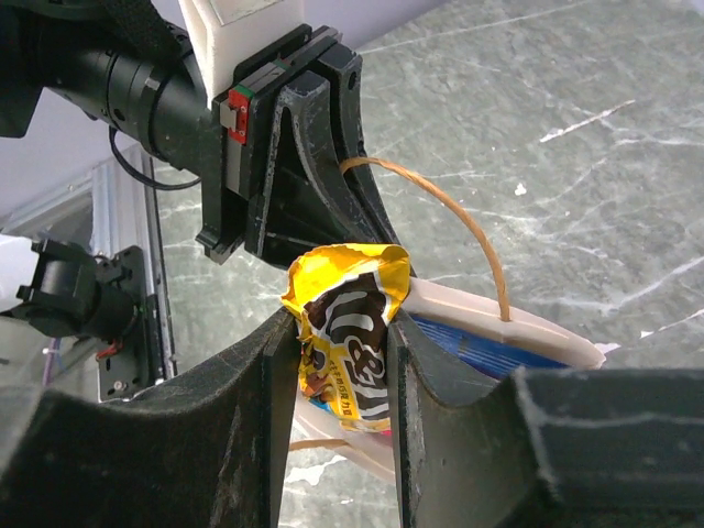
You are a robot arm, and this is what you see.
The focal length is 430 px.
| the surface at column 397, row 229 camera distance (mm) | 484 |
| far object the surface at column 485, row 52 vs the surface at column 360, row 374 | surface at column 485, row 52 |
| which nearer the surface at column 606, row 209 vs the surface at column 190, row 70 | surface at column 190, row 70 |
| the surface at column 42, row 102 observed depth (mm) | 581 |
| the surface at column 255, row 372 distance to camera (mm) | 92 |
